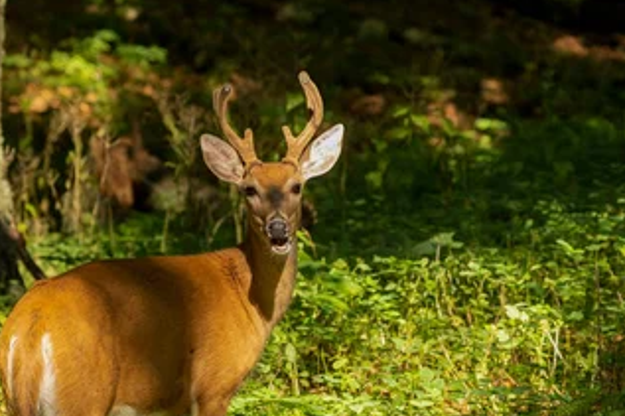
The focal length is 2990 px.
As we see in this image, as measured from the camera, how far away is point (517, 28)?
3545 cm

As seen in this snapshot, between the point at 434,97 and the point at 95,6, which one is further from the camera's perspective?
the point at 95,6

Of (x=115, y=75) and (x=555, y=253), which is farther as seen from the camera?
(x=115, y=75)

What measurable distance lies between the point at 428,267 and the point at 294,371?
224cm

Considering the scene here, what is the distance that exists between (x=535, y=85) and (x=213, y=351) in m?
20.6

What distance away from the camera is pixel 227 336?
11.4 meters

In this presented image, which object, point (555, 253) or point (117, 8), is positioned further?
point (117, 8)

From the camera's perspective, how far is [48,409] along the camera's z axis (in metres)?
10.1

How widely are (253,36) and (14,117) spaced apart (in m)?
5.00

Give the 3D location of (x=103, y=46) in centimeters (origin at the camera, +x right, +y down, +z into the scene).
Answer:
(-226, -174, 3228)

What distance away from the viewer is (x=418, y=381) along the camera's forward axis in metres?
13.5

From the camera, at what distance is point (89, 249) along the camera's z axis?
20.0 metres

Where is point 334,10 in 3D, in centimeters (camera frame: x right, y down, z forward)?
(26, -233, 3545)

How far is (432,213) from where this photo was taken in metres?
20.7

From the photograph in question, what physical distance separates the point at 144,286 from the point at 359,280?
473cm

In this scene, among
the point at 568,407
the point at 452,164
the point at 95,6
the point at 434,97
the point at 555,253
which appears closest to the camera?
the point at 568,407

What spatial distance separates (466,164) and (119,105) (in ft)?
23.2

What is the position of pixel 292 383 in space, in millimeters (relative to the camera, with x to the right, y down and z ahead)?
(-96, 856, 14602)

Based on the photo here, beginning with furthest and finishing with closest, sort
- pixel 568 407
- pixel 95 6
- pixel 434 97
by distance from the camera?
pixel 95 6, pixel 434 97, pixel 568 407

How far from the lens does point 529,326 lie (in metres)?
14.7

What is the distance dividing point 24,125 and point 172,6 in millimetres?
7069

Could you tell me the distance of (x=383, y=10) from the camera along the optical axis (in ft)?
117

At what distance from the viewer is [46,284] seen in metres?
10.5
